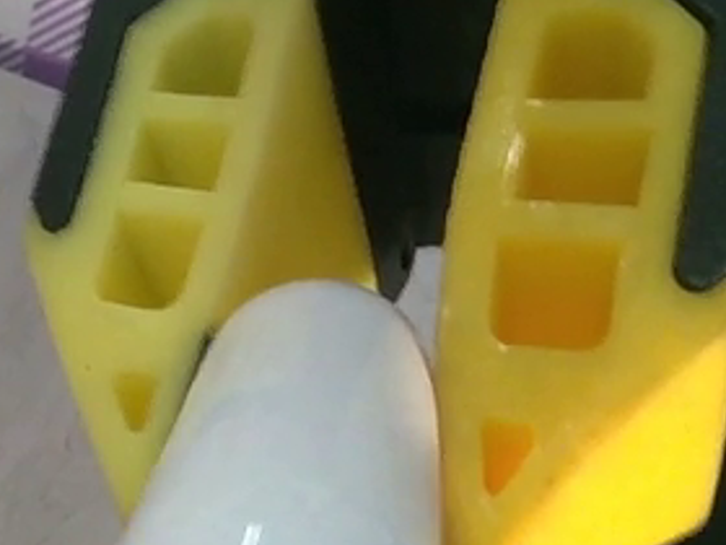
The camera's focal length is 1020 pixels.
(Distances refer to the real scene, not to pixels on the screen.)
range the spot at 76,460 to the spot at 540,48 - 36.0 cm.
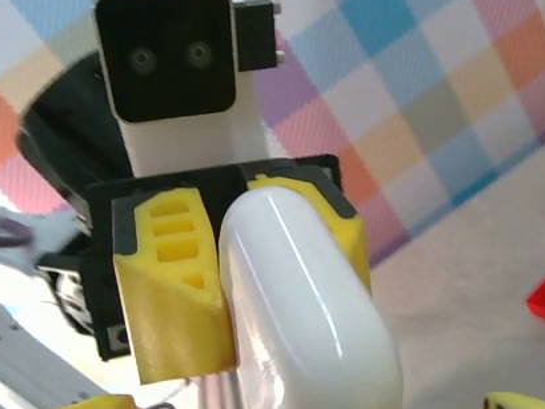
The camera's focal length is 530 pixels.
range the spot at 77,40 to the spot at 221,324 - 67.7 cm.
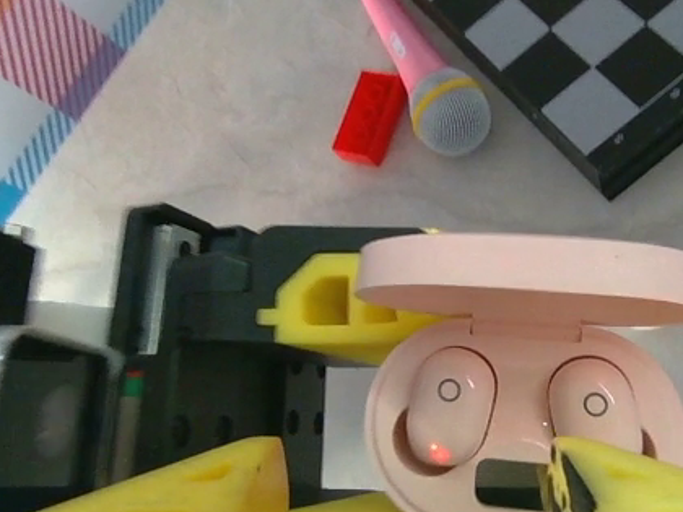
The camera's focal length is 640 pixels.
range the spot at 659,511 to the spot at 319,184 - 41.5 cm.
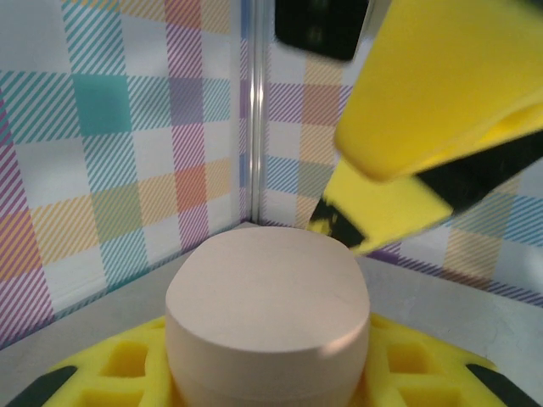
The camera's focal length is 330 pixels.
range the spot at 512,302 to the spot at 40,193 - 75.9 cm.
